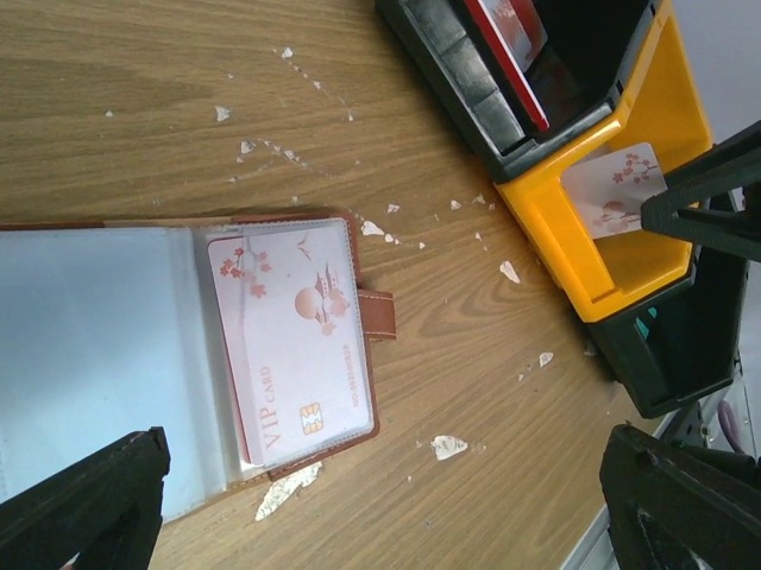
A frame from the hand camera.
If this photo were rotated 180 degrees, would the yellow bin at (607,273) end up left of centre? yes
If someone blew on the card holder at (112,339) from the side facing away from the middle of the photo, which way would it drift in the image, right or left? right
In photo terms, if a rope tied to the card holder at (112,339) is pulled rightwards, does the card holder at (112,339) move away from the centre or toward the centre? toward the centre
